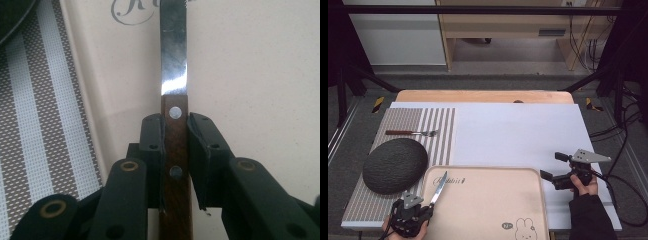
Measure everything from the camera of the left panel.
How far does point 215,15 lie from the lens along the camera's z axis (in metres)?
0.155

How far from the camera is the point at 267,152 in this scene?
127 millimetres

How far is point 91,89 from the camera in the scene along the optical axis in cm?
12.3

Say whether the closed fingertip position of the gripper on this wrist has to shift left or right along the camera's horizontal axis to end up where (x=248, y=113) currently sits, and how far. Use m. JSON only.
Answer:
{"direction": "right", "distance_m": 0.048}

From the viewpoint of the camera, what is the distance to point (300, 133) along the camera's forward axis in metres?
0.134

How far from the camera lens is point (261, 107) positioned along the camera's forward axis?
136mm

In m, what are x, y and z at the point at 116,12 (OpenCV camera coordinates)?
(-0.030, -0.073, 0.146)

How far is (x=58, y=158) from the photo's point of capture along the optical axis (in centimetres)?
11.5

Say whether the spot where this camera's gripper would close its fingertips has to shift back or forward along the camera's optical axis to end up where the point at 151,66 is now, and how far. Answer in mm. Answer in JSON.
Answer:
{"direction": "forward", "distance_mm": 22}

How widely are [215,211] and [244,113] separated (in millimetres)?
60

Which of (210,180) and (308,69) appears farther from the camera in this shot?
(308,69)

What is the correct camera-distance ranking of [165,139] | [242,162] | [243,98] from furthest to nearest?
[243,98], [165,139], [242,162]

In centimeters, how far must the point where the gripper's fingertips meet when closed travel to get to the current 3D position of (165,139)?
2.1

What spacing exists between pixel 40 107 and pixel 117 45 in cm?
6.0

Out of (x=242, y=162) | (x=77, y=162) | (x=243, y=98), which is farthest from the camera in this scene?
(x=243, y=98)

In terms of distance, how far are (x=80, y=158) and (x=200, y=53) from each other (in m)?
0.099

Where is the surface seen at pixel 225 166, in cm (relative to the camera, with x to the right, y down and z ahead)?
(2.2, 1.6, 7.4)

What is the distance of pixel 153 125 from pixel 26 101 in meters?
0.082

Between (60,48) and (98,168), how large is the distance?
0.081 metres

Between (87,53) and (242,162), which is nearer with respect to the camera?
(242,162)

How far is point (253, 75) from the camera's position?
14.3 cm

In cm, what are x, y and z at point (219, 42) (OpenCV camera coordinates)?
(4.0, -5.3, 14.8)

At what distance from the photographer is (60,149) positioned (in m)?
0.117

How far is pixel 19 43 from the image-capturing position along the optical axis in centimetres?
13.4

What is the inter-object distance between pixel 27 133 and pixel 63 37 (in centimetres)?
6.6

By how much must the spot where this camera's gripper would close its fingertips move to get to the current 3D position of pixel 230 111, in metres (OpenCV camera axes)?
(0.036, -0.013, 0.019)

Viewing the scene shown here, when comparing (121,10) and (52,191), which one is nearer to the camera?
(52,191)
